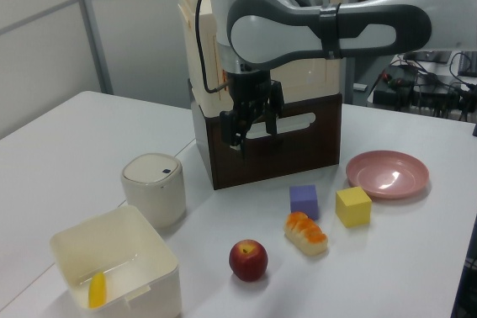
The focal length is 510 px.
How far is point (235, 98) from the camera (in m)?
0.860
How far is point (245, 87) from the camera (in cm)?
83.8
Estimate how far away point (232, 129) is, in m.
0.860
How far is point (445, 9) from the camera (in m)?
0.584
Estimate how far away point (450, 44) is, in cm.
61.0
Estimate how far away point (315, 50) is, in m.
0.646
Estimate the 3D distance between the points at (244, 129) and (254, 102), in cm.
5.1
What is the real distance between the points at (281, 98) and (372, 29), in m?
0.346
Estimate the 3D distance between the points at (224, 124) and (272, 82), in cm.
13.1
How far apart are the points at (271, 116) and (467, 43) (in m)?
0.405
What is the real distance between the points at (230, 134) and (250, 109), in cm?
5.6
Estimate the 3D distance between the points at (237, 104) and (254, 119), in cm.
5.0
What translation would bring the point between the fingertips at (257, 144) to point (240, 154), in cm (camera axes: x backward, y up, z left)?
4.2, -1.9, 3.2
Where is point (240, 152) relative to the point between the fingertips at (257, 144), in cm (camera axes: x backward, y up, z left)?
4.3, -1.6, 3.2
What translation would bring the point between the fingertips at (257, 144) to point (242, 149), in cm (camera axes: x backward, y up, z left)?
4.8, -1.0, 2.8
